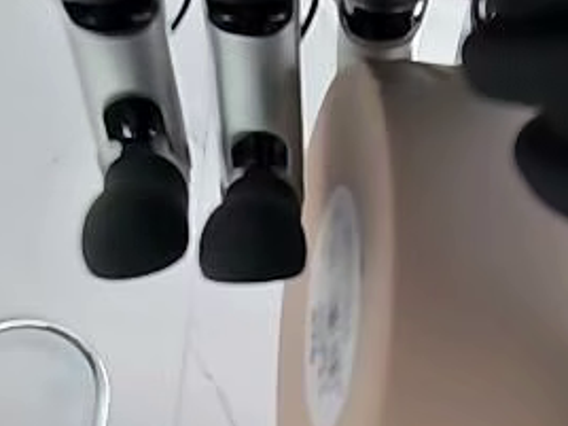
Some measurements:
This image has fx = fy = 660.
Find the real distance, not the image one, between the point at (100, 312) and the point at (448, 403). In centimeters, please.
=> Approx. 106.4 centimeters
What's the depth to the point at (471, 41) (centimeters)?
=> Approx. 7.1 centimeters
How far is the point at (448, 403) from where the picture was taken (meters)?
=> Approx. 0.087 meters
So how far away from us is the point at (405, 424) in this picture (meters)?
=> Approx. 0.089 meters
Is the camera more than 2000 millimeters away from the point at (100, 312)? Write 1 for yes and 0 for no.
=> 0
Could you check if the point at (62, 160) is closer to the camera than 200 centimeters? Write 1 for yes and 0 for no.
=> 1
